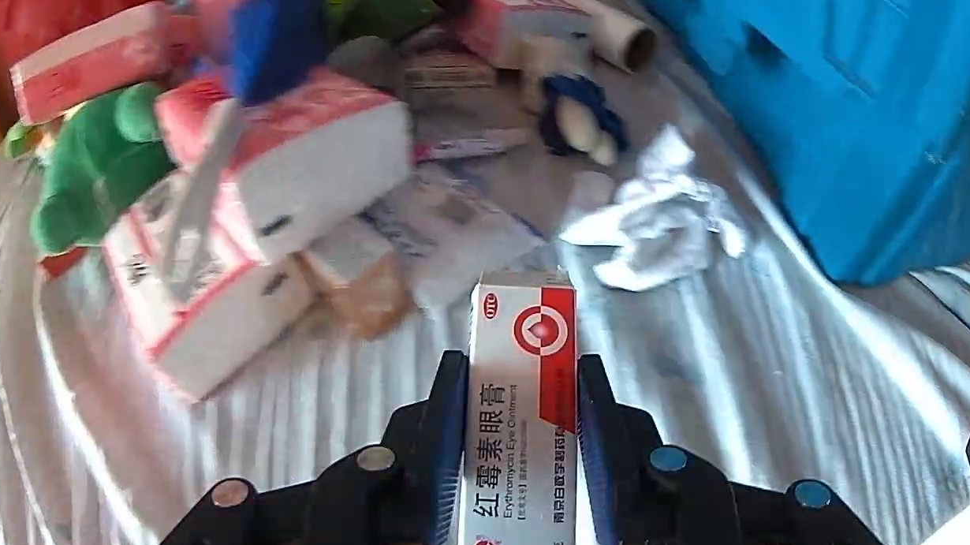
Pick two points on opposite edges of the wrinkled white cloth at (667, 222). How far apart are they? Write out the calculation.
Real size ≈ 7.1 cm
Opposite edges: (602, 282), (710, 183)
Size in the image = sqrt((710 - 602)^2 + (282 - 183)^2) = 147 px
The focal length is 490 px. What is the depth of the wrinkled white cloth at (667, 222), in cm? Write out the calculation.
Distance = focal length * real size / size in the image = 490 * 7.1 / 147 = 23.7 cm
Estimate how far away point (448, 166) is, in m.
0.291
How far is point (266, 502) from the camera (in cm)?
7.0
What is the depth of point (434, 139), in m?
0.305
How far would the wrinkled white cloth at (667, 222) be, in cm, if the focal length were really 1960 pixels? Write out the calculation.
Distance = focal length * real size / size in the image = 1960 * 7.1 / 147 = 94.7 cm
